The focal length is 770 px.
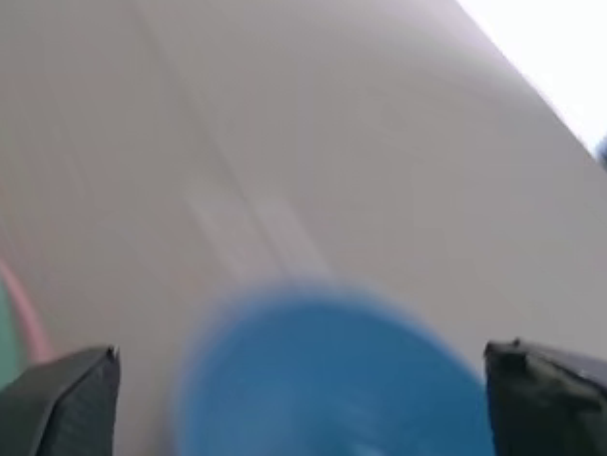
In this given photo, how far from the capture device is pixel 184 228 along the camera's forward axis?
0.337 metres

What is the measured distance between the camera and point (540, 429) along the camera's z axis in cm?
8.5

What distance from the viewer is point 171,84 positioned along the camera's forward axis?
1.329 ft

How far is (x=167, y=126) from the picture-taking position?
37.9cm
